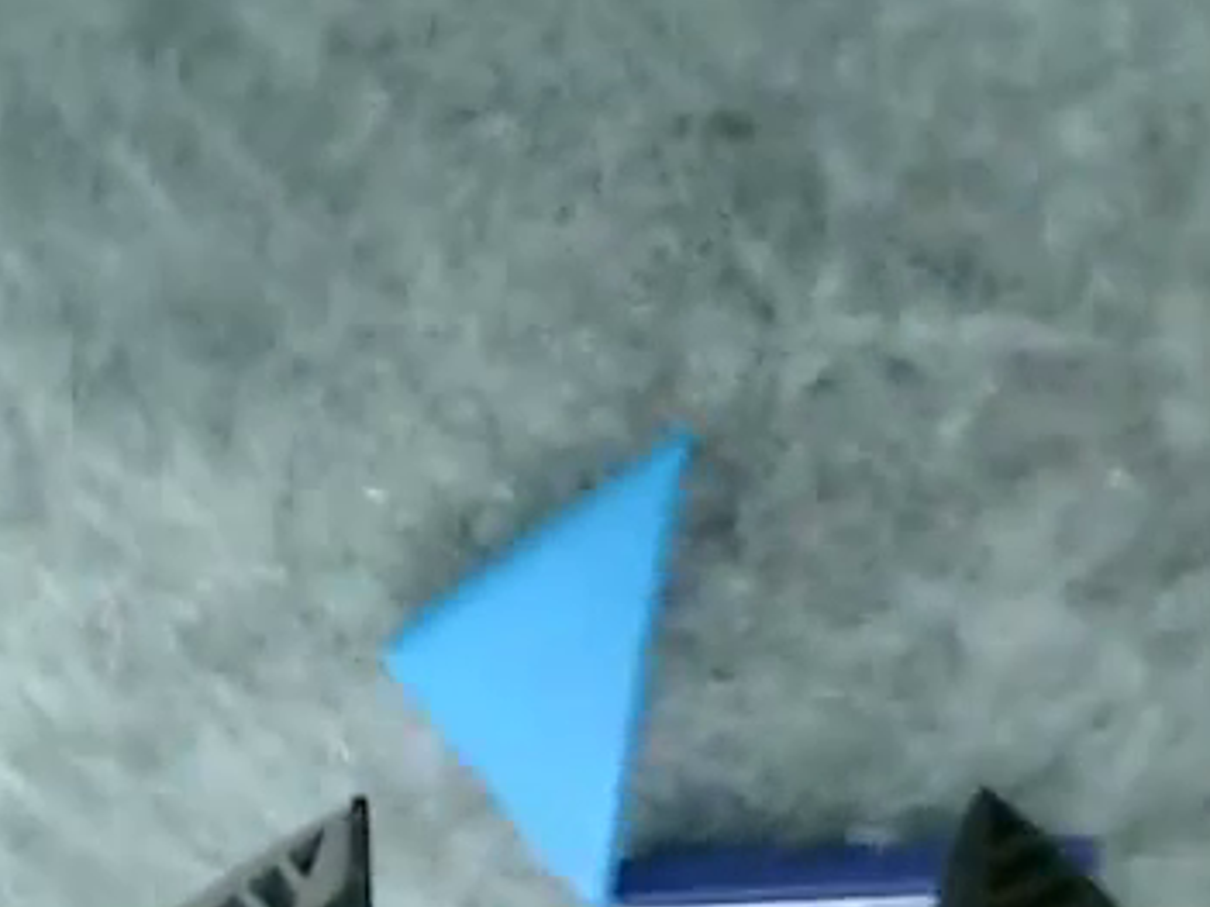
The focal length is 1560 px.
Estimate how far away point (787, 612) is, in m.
0.148
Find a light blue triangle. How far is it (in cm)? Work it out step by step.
Position in the image: (529, 663)
Opposite edges: (409, 628), (643, 671)
Size in the image = sqrt((643 - 409)**2 + (671 - 628)**2) = 238 px
Physical size ~ 2.2 cm
Distance = focal length * physical size / size in the image = 1560 * 2.2 / 238 = 14.4 cm
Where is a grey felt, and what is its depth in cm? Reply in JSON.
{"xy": [39, 274], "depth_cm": 13.9}
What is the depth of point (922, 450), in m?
0.142
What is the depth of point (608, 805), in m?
0.145
